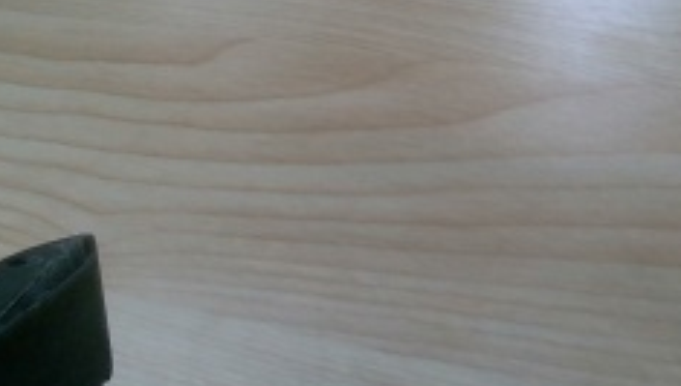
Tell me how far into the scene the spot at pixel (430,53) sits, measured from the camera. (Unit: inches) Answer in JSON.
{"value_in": 7.0}
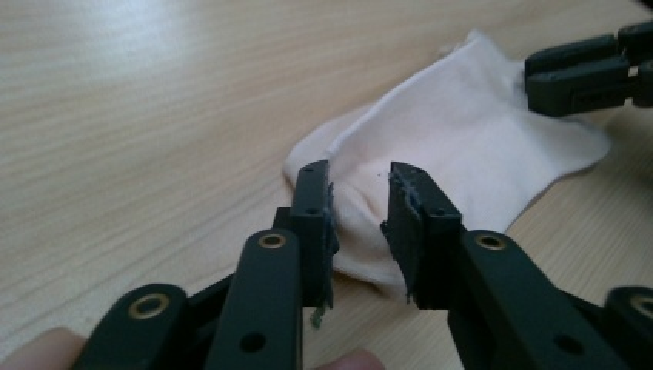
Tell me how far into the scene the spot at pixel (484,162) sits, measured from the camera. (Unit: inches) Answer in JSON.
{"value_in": 6.1}
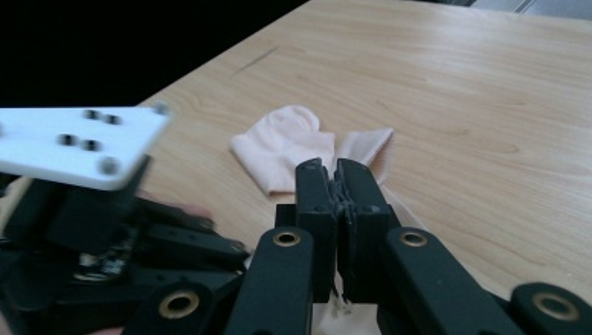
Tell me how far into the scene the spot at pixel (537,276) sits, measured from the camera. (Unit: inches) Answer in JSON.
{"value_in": 7.7}
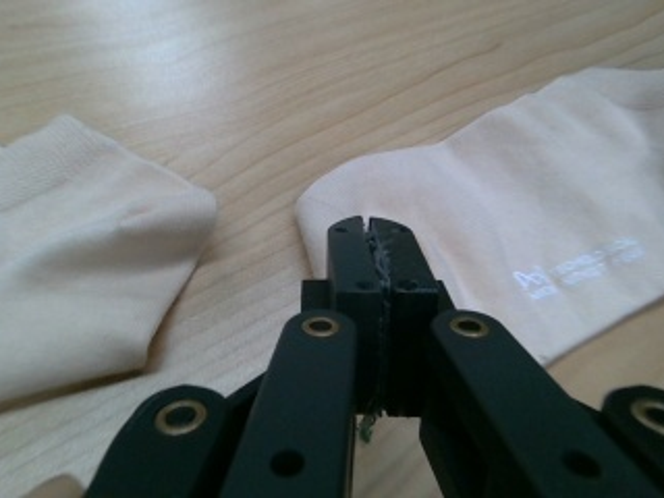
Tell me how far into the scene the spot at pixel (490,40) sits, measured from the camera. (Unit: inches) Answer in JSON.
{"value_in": 8.5}
